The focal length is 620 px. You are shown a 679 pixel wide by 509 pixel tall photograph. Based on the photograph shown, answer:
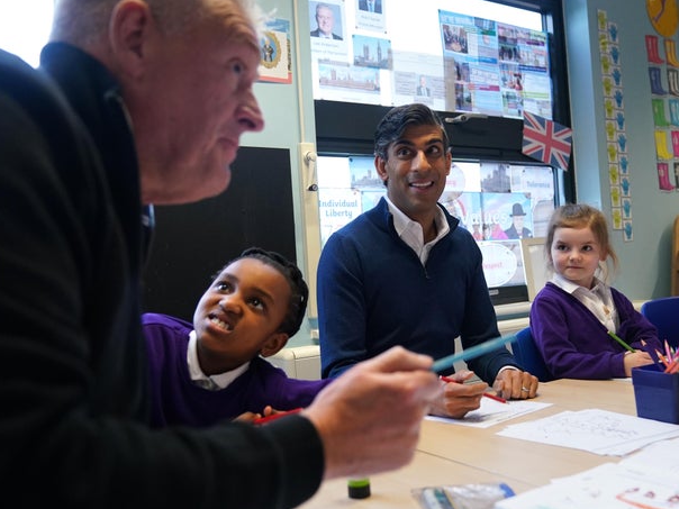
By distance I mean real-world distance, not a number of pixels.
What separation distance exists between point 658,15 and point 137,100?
4.04 m

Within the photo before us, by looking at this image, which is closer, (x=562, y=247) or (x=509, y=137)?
(x=562, y=247)

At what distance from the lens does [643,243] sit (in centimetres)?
372

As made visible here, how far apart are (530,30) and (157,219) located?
257cm

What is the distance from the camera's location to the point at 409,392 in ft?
2.07

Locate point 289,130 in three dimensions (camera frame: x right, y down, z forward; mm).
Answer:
(-200, -494, 2464)

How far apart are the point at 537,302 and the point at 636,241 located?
2.01 m

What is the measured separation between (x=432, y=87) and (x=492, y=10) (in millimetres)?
714

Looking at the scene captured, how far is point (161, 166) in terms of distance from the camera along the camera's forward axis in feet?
2.32

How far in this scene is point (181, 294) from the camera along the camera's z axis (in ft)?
7.17

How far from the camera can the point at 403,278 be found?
1864 mm

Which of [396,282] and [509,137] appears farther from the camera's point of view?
[509,137]

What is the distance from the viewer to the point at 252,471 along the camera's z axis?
0.49m

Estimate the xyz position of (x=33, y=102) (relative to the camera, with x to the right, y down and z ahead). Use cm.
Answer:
(-24, -12, 48)

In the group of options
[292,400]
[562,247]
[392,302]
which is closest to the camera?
[292,400]

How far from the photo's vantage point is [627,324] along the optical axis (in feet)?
7.06

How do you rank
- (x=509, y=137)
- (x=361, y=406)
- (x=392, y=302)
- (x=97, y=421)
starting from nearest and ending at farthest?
(x=97, y=421)
(x=361, y=406)
(x=392, y=302)
(x=509, y=137)

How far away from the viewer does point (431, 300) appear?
188cm

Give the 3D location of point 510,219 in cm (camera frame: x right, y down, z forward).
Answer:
(94, -19, 343)

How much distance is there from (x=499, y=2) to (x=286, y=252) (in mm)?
2099

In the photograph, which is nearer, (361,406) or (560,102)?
(361,406)

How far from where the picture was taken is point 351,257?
1852 mm

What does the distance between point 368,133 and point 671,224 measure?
218 cm
